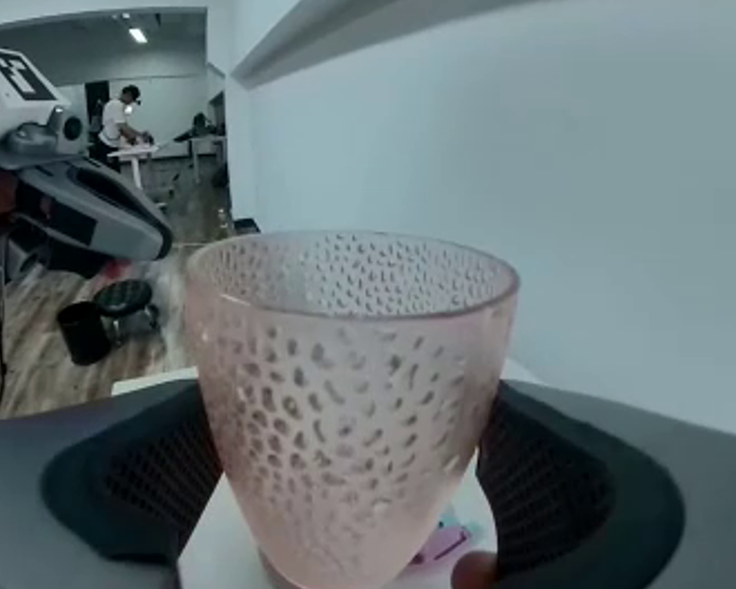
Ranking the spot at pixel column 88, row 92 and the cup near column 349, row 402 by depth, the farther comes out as the spot at pixel column 88, row 92.
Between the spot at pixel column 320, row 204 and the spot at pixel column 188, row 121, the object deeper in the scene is the spot at pixel column 188, row 121.
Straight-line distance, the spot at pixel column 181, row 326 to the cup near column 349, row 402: 2.090m.
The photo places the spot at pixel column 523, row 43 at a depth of 0.412m.
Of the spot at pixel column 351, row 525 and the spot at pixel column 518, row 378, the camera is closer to the spot at pixel column 351, row 525.
